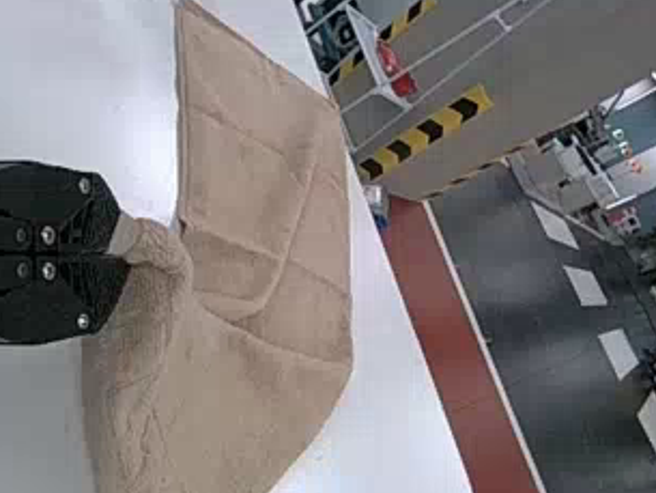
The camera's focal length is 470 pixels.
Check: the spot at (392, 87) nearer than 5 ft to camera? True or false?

false

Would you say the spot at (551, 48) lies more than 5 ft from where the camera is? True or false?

true

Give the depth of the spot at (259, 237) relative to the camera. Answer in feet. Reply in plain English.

I'd say 1.7 ft.

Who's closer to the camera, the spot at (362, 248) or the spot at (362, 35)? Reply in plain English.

It's the spot at (362, 248).

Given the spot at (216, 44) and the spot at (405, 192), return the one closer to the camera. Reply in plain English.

The spot at (216, 44) is nearer the lens.

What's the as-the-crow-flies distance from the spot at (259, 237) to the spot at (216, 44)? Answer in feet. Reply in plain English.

Around 1.0 ft, point to point.

